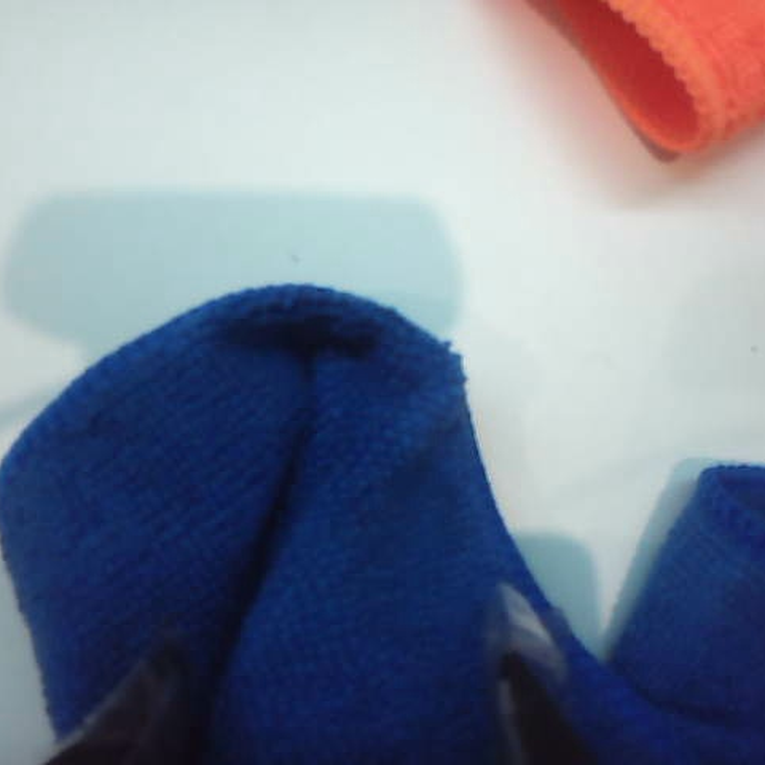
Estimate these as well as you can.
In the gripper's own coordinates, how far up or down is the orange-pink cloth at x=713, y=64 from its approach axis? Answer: up by 6.7 cm
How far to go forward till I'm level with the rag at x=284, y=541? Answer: around 1.7 cm
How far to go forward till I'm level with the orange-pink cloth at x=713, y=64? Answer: around 7.2 cm
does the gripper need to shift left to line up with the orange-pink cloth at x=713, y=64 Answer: nope
